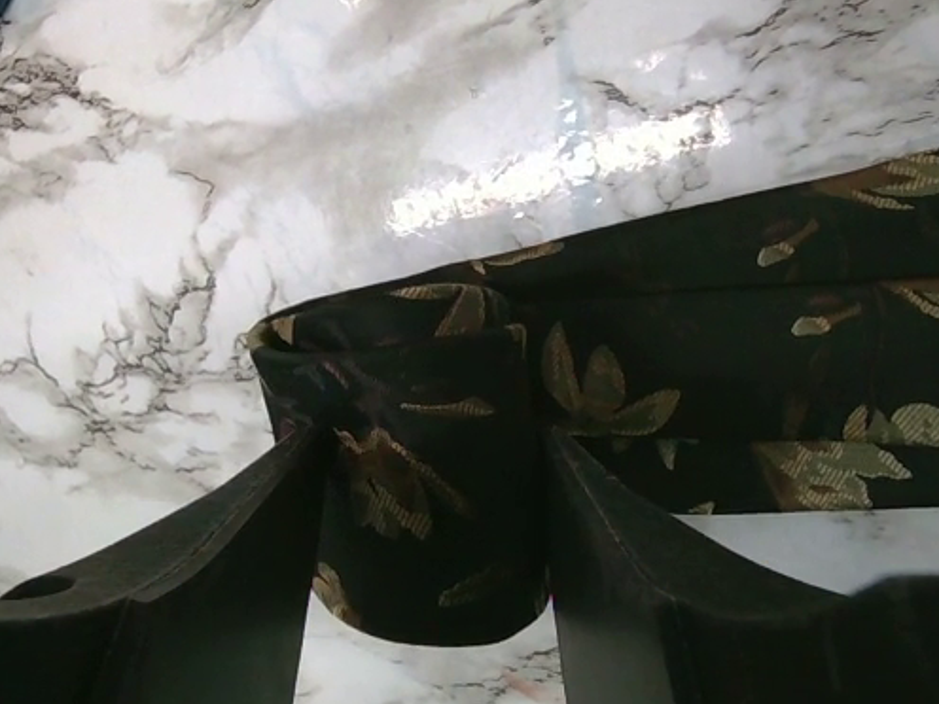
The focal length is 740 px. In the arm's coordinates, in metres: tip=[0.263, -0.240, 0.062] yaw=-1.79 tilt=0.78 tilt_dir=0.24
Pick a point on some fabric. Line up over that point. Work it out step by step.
Fabric: at (835, 343)
Going straight down, the gripper lands at: (427, 450)
Error right in the picture: about 0.073 m
Error up in the picture: about 0.021 m
Picture right, in the arm's axes = (cos(yaw), sin(yaw)) = (cos(-1.79), sin(-1.79)) = (-0.217, -0.976)
Picture up, in the arm's axes = (-sin(yaw), cos(yaw)) = (0.976, -0.217)
Move = error right * picture right + error up * picture up = 0.073 * (-0.217, -0.976) + 0.021 * (0.976, -0.217) = (0.005, -0.076) m
New position = tip + move = (0.263, -0.240) + (0.005, -0.076) = (0.268, -0.316) m
Distance to move = sqrt(0.005^2 + (-0.076)^2) = 0.076 m
Lined up to begin with (within 0.02 m)? 0.076 >= 0.02, so no
